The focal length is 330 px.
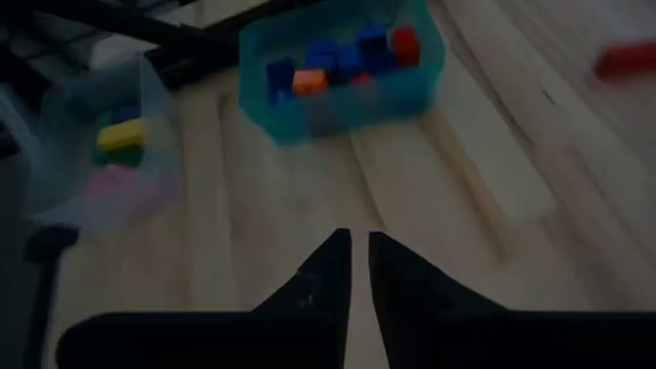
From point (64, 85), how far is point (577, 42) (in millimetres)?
561

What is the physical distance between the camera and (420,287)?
68 mm

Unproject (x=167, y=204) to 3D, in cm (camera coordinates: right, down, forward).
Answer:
(-17.2, 1.9, 35.1)

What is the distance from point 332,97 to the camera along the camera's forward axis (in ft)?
0.96

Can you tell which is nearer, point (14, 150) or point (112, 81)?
point (112, 81)

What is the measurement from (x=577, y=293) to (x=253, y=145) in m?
0.31

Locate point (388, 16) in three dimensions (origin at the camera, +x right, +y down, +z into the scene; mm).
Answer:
(63, -184, 360)

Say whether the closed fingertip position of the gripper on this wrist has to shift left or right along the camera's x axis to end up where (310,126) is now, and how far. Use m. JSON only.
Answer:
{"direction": "left", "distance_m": 0.030}

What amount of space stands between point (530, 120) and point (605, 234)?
0.366 feet

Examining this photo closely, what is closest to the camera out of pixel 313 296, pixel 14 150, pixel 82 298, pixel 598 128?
pixel 313 296

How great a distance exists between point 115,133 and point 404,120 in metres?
0.32

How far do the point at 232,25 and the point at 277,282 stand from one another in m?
0.34

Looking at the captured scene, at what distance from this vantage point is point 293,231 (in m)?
0.30

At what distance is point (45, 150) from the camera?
14.01 inches

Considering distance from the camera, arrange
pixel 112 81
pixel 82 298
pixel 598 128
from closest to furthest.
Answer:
1. pixel 598 128
2. pixel 82 298
3. pixel 112 81

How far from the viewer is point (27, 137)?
1.203ft

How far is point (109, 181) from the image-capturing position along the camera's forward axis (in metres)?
0.36

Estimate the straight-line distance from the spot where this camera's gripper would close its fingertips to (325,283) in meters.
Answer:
0.04

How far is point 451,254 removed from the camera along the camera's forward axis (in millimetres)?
262

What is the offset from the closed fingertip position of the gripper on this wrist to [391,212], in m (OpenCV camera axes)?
(0.042, 0.004, 0.180)

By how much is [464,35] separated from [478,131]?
0.422 feet

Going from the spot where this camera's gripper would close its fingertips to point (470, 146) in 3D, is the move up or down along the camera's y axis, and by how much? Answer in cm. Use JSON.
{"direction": "up", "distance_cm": 5.5}

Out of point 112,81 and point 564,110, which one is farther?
point 112,81

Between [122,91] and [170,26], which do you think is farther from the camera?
[122,91]

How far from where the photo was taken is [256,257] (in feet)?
0.98

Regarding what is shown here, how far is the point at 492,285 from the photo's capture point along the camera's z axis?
24.5 cm

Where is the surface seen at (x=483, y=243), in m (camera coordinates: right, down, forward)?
(0.119, 0.044, 0.260)
